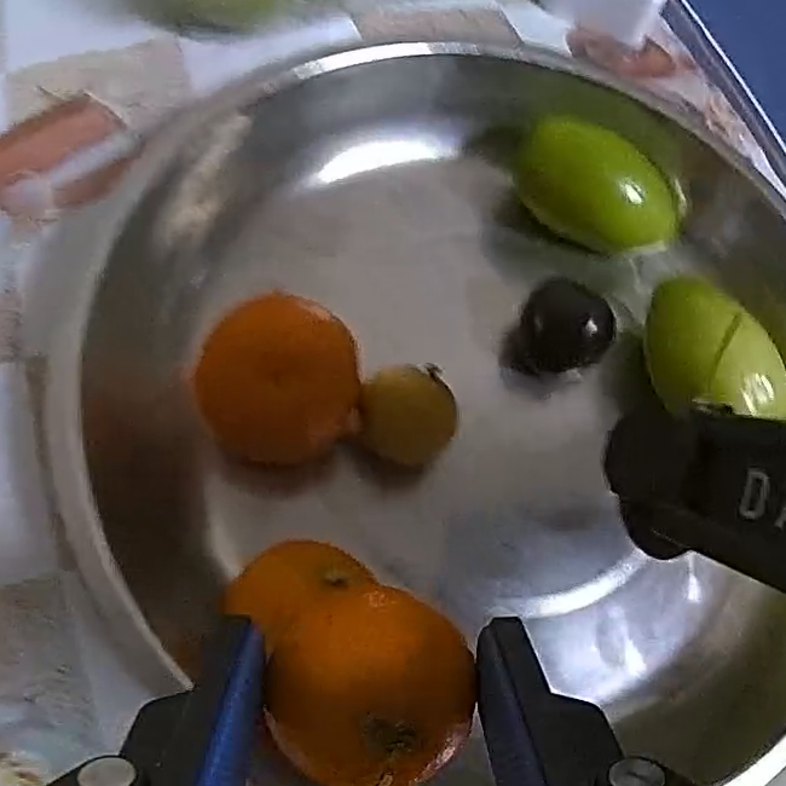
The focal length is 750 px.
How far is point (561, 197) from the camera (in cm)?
20.9
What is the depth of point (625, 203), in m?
0.21
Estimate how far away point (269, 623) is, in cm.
14.8
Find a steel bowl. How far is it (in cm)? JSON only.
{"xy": [351, 180], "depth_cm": 22.4}
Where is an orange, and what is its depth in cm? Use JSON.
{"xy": [277, 382], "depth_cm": 16.8}
